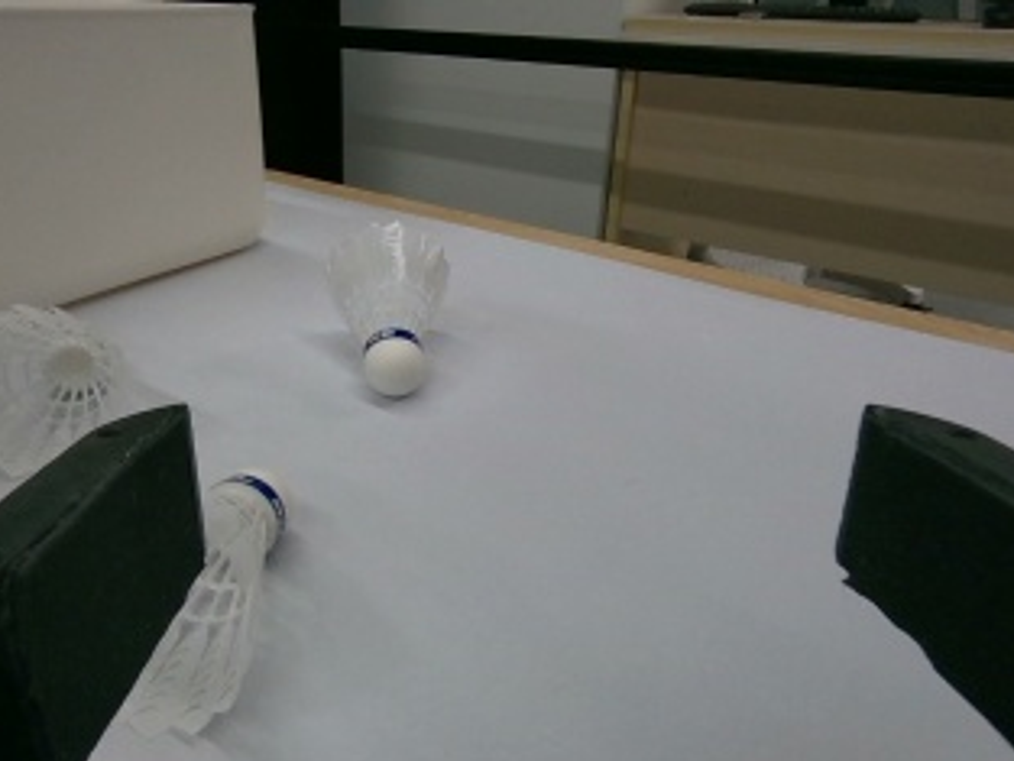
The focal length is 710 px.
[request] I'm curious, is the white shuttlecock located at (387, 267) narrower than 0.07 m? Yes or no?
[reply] yes
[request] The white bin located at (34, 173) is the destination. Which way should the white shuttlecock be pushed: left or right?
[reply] left
